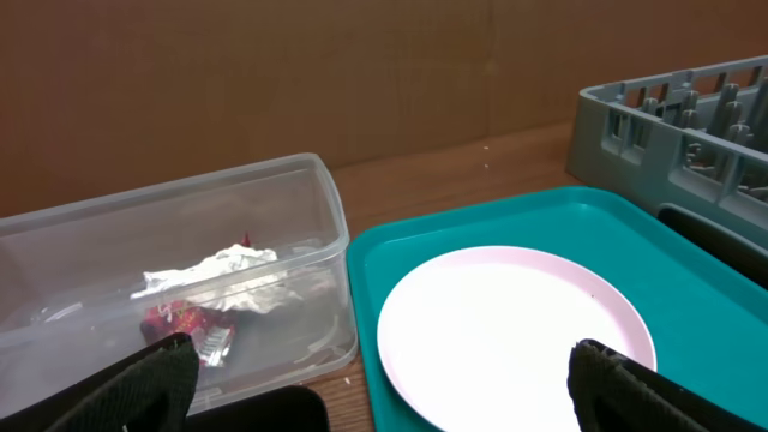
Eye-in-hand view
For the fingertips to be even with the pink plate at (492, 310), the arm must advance 175 millimeters.
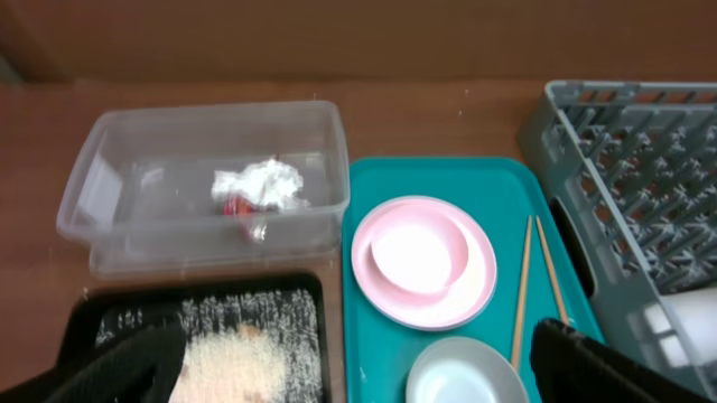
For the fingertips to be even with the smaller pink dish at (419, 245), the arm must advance 340 millimeters.
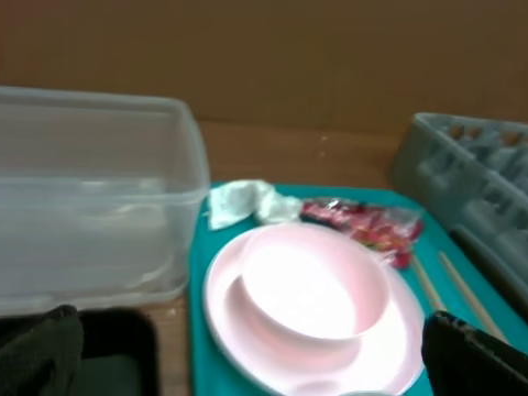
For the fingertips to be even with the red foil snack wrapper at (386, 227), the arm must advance 260 millimeters.
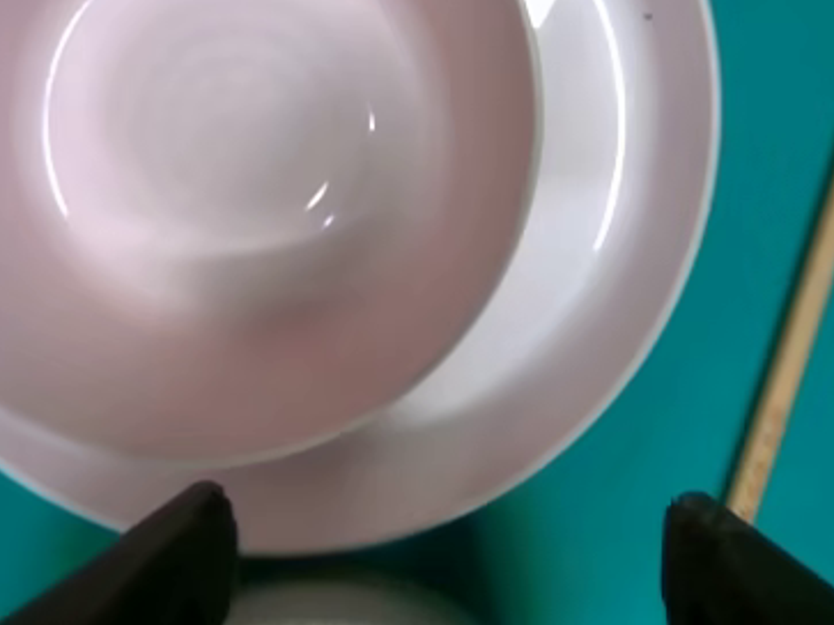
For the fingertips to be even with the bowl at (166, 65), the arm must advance 94 millimeters.
